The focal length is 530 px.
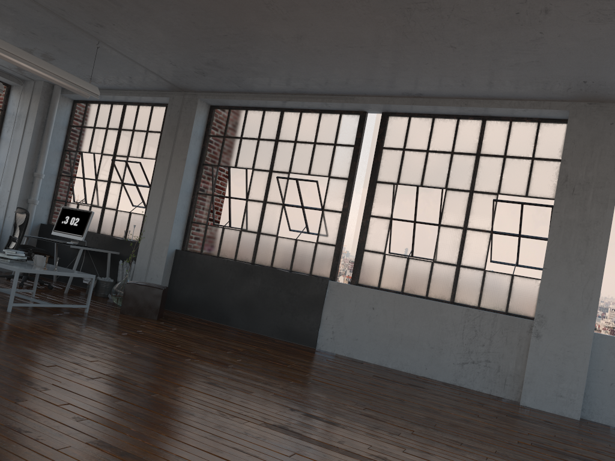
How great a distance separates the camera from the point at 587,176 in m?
5.54

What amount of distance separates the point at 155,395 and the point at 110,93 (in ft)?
22.1

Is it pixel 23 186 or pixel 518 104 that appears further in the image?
pixel 23 186

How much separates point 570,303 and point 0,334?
17.4 feet

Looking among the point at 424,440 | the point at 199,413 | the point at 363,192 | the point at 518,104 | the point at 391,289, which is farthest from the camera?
the point at 363,192

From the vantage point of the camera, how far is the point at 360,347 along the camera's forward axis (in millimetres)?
6555

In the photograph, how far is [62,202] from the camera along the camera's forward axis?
9366mm

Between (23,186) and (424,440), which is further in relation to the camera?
(23,186)

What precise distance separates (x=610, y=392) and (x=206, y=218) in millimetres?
5582

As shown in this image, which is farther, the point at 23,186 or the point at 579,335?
the point at 23,186

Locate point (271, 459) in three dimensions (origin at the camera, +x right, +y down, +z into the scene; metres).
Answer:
(-0.18, 1.08, 2.68)

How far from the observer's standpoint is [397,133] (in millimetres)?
6846

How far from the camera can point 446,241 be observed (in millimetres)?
6406

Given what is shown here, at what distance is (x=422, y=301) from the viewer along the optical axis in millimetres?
6298

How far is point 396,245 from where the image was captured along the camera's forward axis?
6790mm

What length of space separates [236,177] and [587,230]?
458cm

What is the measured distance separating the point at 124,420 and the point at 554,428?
370cm

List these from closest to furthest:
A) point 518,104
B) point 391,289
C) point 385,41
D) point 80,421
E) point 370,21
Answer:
point 80,421 → point 370,21 → point 385,41 → point 518,104 → point 391,289

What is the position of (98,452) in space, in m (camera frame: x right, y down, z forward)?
(-0.93, 0.92, 2.37)

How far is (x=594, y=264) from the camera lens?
17.8ft

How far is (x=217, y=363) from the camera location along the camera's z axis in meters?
4.74

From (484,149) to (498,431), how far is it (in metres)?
3.44

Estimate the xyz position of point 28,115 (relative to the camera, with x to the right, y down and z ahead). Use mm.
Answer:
(-4724, -2199, 9016)
